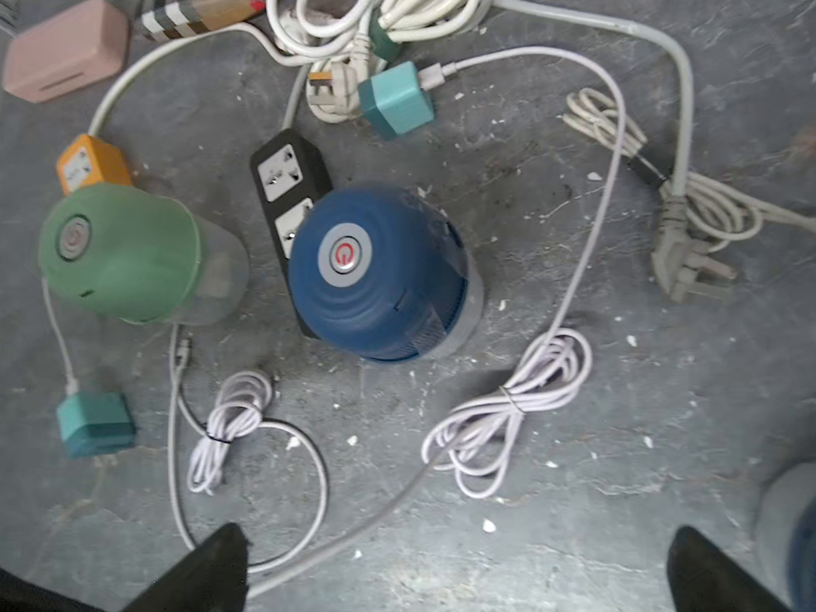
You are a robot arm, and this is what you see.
<question>Along the approach axis only, how far from the fingertips to the mint green grinder at pixel (122, 249)?</question>
<answer>About 18.5 cm.</answer>
<question>Left or right of the claw is the mint green grinder at pixel (122, 249)?</question>
<answer>Left.</answer>
